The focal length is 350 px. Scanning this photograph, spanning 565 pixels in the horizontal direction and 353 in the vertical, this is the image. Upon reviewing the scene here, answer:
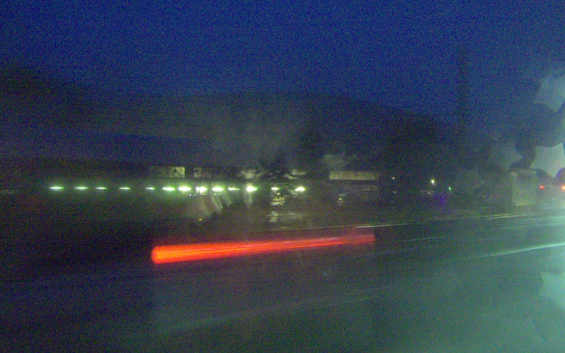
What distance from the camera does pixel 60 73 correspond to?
6.00ft

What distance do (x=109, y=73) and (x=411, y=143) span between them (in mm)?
60757

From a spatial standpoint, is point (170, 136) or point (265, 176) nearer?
point (170, 136)

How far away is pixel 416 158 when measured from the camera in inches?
2327

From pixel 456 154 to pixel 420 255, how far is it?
1453 centimetres

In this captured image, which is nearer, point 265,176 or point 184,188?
point 184,188

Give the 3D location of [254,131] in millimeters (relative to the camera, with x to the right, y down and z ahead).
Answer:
(-183, -282, 2315)

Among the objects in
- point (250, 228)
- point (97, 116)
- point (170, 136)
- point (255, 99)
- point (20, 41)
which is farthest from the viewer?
point (250, 228)

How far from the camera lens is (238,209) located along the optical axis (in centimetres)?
228

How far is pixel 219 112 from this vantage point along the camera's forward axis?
2200 mm

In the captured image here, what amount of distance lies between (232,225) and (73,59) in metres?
1.66

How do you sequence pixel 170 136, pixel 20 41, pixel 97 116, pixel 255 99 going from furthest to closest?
pixel 255 99 > pixel 170 136 > pixel 97 116 > pixel 20 41

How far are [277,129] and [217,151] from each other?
0.42m

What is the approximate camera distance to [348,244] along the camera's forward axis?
249cm

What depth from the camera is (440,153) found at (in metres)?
57.2

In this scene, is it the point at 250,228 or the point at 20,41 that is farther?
the point at 250,228

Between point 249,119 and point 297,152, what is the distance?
1.33 feet

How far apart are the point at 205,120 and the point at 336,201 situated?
109 cm

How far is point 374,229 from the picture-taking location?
2.49 m

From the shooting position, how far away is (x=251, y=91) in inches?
88.5

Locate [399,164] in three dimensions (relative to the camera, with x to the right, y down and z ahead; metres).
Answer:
(19.51, -1.98, 57.25)

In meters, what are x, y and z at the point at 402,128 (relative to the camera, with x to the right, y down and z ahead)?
(20.46, -7.93, 58.56)

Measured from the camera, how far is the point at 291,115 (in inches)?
94.1
